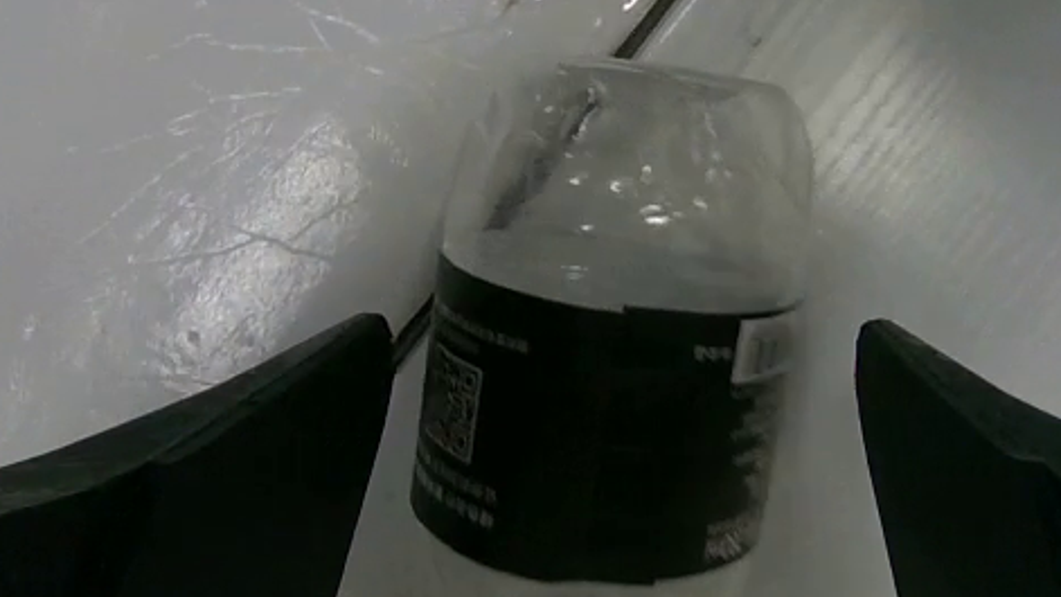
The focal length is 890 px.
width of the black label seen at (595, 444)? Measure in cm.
Approximately 5.7 centimetres.

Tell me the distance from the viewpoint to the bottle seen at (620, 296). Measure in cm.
Approximately 13.0 centimetres.

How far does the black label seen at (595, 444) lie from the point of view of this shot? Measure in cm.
Approximately 13.0 centimetres.

